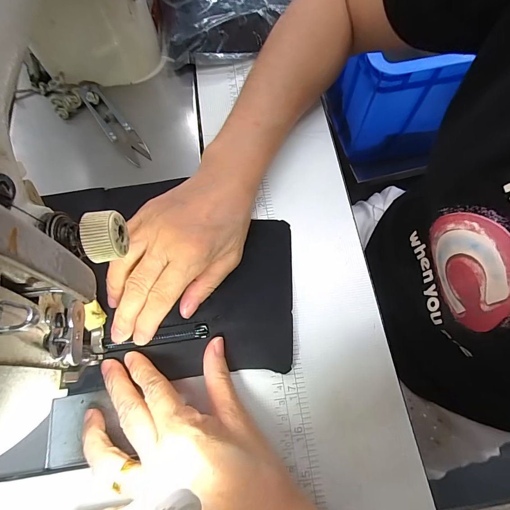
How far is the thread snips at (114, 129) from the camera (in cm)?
29.3
